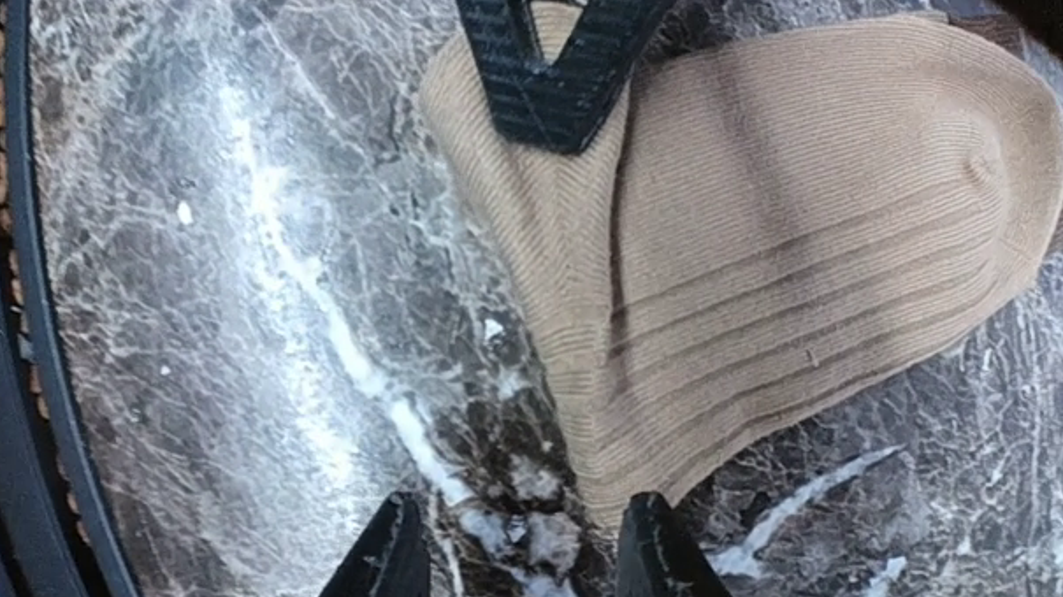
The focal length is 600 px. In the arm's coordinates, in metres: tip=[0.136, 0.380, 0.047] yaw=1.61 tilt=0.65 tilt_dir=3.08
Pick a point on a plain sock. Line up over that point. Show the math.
Plain sock: at (800, 229)
Going straight down, the gripper lands at: (513, 474)
Gap right in the image ≈ 0.060 m
Gap up in the image ≈ 0.050 m
Image right, in the arm's axes = (cos(yaw), sin(yaw)) = (cos(1.61), sin(1.61)) = (-0.039, 0.999)
Image up, in the arm's axes = (-sin(yaw), cos(yaw)) = (-0.999, -0.039)
Move = gap right × image right + gap up × image up = 0.060 × (-0.039, 0.999) + 0.050 × (-0.999, -0.039) = (-0.052, 0.058) m
New position = tip + move = (0.136, 0.380) + (-0.052, 0.058) = (0.084, 0.438) m
Length of the move = √((-0.052)² + 0.058²) = 0.078 m
Lined up before the move (within 0.02 m)? 0.078 ≥ 0.02, so no
